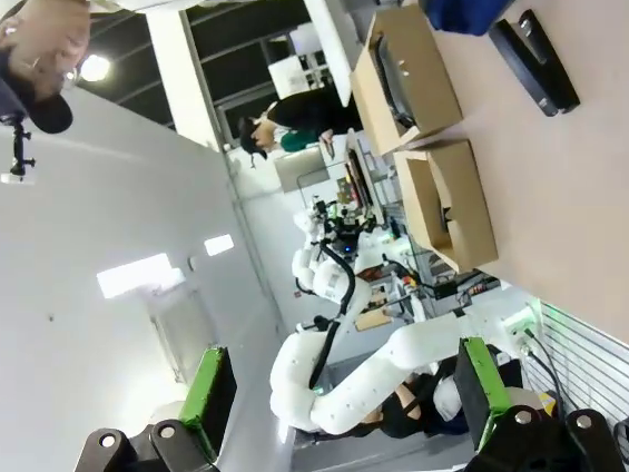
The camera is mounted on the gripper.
depth of the spot at <60, 205> relative to the spot at <38, 469>, how much more Answer: 0.87 m
Estimate the distance from the camera to the spot at <13, 210>. Answer: 1.70 m
Which is farther out, the spot at <526, 190> or the spot at <349, 443>? Answer: the spot at <349, 443>
